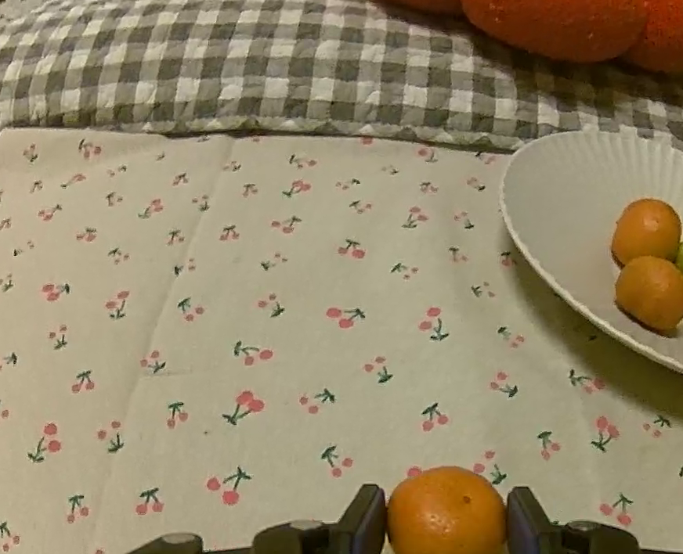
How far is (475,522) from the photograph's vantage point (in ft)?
0.445

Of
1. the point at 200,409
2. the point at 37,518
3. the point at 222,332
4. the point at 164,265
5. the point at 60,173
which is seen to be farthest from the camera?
the point at 60,173

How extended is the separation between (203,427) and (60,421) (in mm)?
64

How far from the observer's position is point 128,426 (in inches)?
8.64

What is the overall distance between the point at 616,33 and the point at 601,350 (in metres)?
0.234

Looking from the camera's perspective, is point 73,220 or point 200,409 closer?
point 200,409

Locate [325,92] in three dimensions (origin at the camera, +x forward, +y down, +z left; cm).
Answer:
(37.2, -12.2, 1.4)

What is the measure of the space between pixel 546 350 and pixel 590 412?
37mm

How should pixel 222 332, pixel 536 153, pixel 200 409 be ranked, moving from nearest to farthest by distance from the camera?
pixel 200 409 < pixel 222 332 < pixel 536 153

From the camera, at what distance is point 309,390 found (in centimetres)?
23.6

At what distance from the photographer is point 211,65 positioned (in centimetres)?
37.5

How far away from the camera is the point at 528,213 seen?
0.279 meters

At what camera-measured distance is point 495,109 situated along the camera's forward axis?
1.220 feet

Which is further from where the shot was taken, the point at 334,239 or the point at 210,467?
the point at 334,239

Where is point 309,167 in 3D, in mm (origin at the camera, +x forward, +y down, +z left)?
(363, -69, 21)

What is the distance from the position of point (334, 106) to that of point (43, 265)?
0.667 feet

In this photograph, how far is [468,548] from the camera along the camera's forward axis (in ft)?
0.437

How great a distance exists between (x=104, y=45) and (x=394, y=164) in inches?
9.17

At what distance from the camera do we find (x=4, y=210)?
12.95 inches

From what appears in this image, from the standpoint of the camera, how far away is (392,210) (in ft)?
1.048

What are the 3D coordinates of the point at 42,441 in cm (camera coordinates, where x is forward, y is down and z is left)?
(21.1, 6.1, 12.6)

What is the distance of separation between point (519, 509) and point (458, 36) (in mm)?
359

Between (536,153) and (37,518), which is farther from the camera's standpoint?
(536,153)
